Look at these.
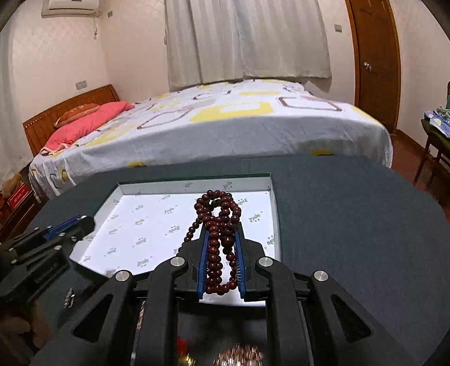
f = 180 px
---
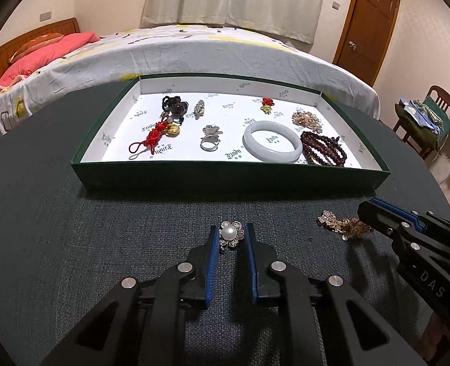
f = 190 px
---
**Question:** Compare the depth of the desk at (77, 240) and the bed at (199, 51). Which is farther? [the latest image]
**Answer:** the bed

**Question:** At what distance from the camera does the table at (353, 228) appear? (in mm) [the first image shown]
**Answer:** 217 mm

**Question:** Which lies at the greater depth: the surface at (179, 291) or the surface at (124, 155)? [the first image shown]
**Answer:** the surface at (124, 155)

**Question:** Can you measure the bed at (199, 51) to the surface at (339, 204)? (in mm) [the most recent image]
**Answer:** 461 mm

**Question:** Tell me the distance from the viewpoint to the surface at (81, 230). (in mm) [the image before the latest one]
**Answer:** 131 mm

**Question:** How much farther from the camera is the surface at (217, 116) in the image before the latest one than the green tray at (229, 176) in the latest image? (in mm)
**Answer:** 367 mm

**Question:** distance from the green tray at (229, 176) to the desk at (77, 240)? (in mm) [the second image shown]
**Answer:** 136 mm

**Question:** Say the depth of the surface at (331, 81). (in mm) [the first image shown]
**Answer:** 1434 mm

